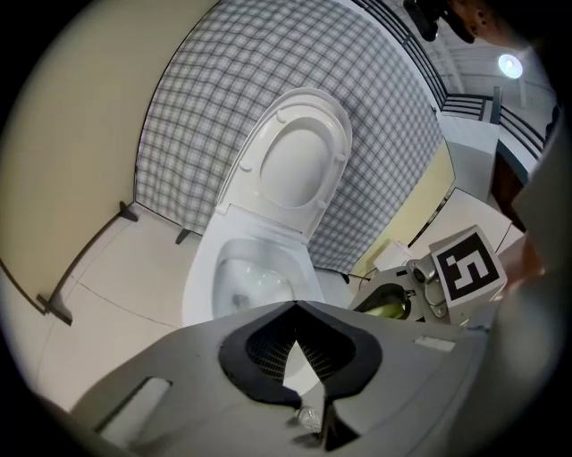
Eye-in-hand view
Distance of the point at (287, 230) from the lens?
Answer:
approx. 51.5 centimetres
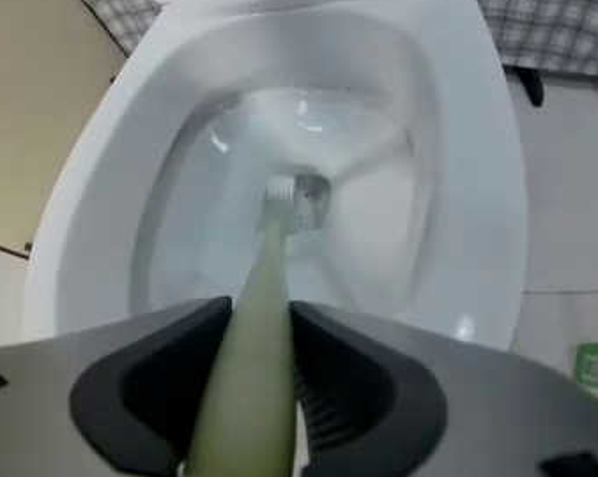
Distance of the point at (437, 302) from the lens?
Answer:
approx. 12.3 centimetres
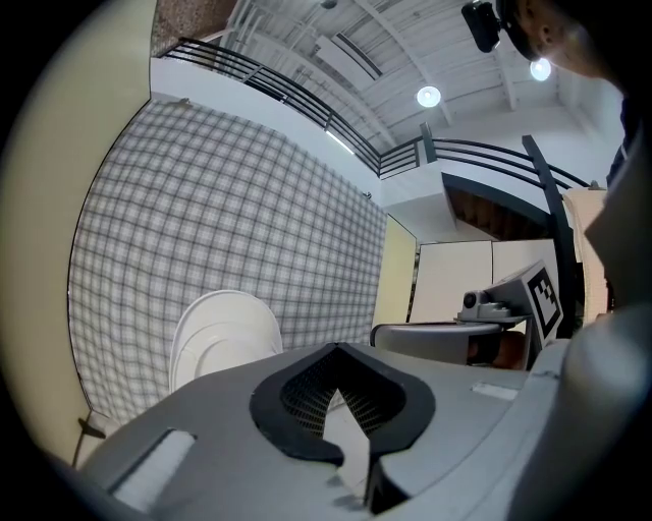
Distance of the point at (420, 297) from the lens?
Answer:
approx. 169.1 centimetres
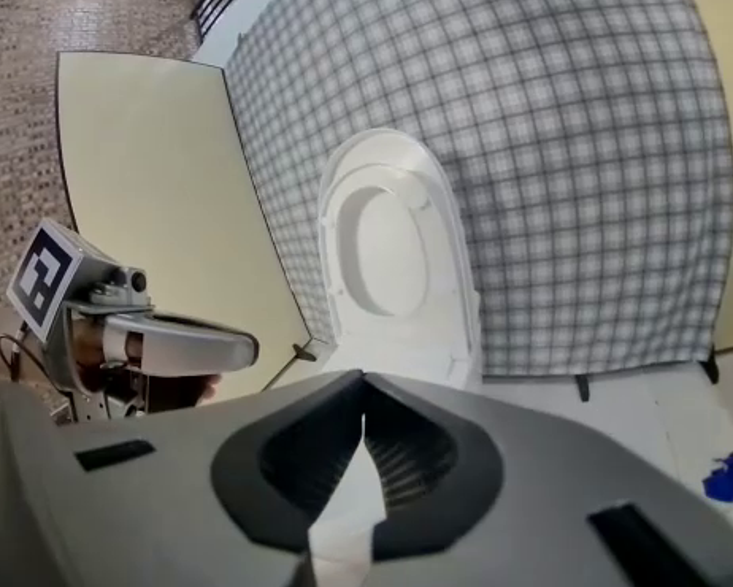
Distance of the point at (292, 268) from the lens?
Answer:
approx. 130.5 centimetres
